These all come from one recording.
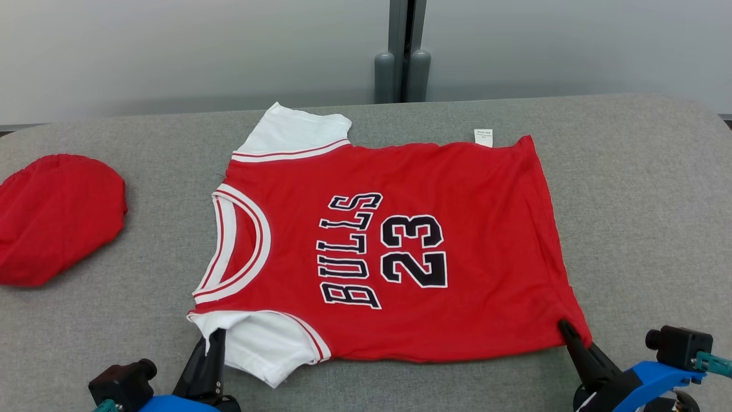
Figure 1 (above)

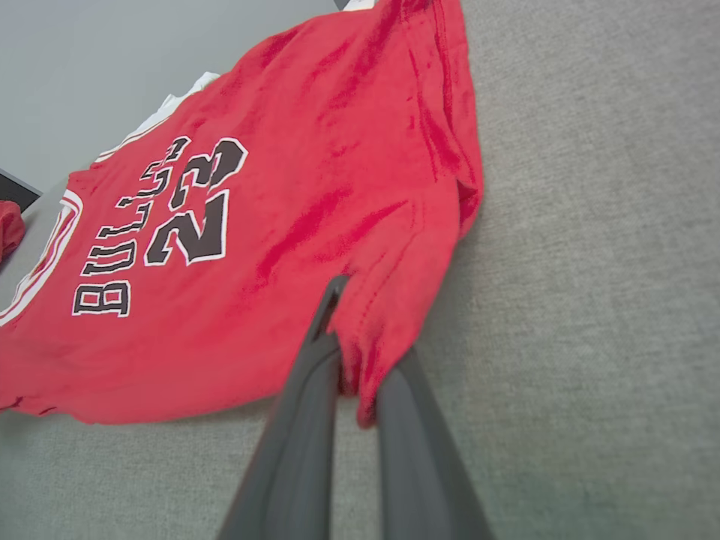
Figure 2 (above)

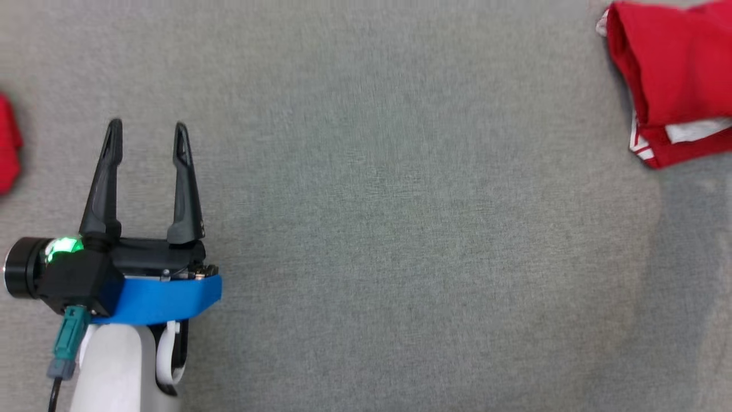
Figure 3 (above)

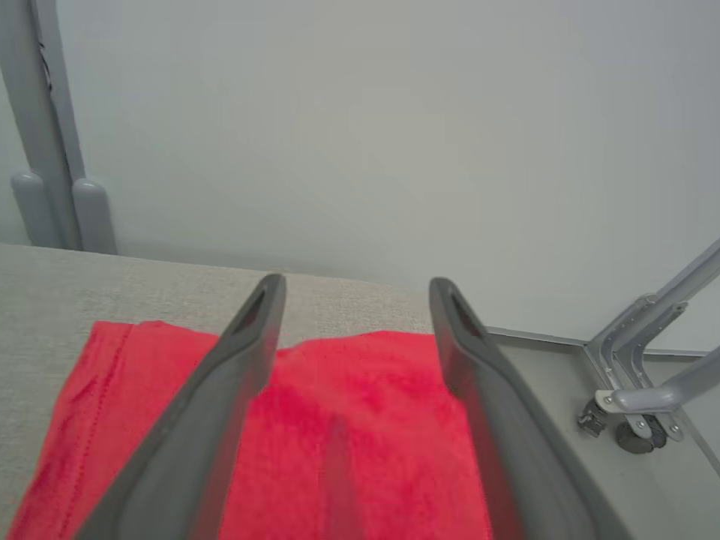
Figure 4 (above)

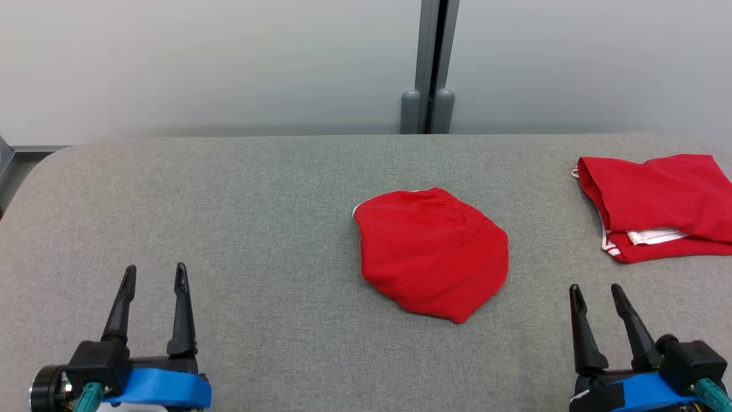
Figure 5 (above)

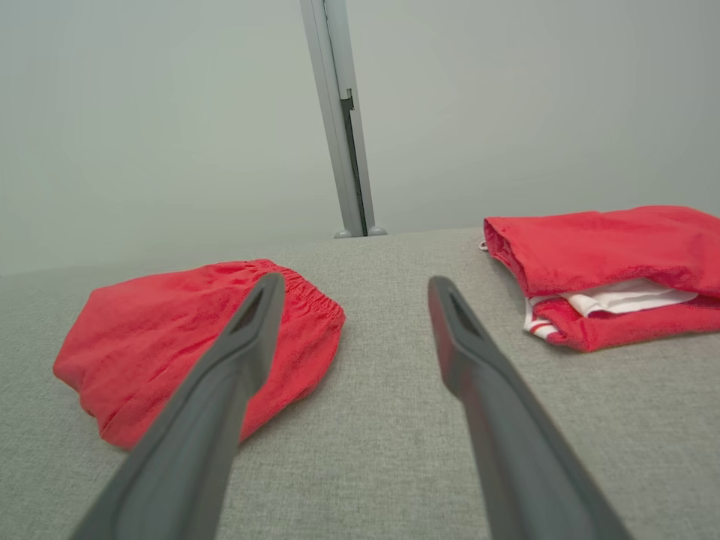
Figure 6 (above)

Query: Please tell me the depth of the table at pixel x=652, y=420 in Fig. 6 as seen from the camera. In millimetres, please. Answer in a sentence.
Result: The table at pixel x=652, y=420 in Fig. 6 appears at a camera distance of 190 millimeters.
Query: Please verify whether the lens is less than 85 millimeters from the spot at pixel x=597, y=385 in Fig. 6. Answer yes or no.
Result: No.
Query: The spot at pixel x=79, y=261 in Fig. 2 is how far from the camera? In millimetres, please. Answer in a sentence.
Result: Relative to the camera, the spot at pixel x=79, y=261 in Fig. 2 sits at a depth of 291 millimeters.
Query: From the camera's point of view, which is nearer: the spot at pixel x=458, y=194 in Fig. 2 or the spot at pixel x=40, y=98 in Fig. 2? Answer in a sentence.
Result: From the camera's viewpoint, the closer of the spot at pixel x=458, y=194 in Fig. 2 and the spot at pixel x=40, y=98 in Fig. 2 is the spot at pixel x=458, y=194 in Fig. 2.
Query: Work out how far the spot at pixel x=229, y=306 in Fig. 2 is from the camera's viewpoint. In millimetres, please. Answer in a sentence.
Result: Along the camera's viewing axis, the spot at pixel x=229, y=306 in Fig. 2 is 182 millimeters out.
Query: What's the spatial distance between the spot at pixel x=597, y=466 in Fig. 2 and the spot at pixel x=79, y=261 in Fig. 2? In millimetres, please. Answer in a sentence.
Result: In the real scene, the spot at pixel x=597, y=466 in Fig. 2 and the spot at pixel x=79, y=261 in Fig. 2 are separated by 356 millimeters, point to point.
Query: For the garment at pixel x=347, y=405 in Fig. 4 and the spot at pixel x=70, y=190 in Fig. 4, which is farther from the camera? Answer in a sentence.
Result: Given the garment at pixel x=347, y=405 in Fig. 4 and the spot at pixel x=70, y=190 in Fig. 4, the farther one from the lens is the spot at pixel x=70, y=190 in Fig. 4.
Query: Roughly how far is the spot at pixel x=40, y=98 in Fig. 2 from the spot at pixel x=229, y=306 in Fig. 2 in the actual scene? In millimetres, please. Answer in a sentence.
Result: The distance of the spot at pixel x=40, y=98 in Fig. 2 from the spot at pixel x=229, y=306 in Fig. 2 is about 918 millimeters.
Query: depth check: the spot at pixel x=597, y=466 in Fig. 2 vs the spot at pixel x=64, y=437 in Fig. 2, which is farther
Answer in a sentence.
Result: Seen from the camera, of the spot at pixel x=597, y=466 in Fig. 2 and the spot at pixel x=64, y=437 in Fig. 2 the further one is the spot at pixel x=64, y=437 in Fig. 2.
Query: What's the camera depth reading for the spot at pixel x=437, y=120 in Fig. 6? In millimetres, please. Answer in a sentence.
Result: The distance from the camera to the spot at pixel x=437, y=120 in Fig. 6 comes out to 622 millimeters.
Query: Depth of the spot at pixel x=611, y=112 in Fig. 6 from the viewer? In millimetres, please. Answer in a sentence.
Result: Measured from the camera, the spot at pixel x=611, y=112 in Fig. 6 is 580 millimeters away.
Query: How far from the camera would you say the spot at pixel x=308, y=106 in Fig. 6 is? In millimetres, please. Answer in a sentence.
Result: Relative to the camera, the spot at pixel x=308, y=106 in Fig. 6 sits at a depth of 634 millimeters.
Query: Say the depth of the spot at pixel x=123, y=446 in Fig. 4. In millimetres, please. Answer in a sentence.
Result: The spot at pixel x=123, y=446 in Fig. 4 is at a depth of 140 millimeters.
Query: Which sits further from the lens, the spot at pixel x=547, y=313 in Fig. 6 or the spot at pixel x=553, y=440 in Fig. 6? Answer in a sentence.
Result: Ranking the spot at pixel x=553, y=440 in Fig. 6 and the spot at pixel x=547, y=313 in Fig. 6 by depth, the farther comes out as the spot at pixel x=547, y=313 in Fig. 6.
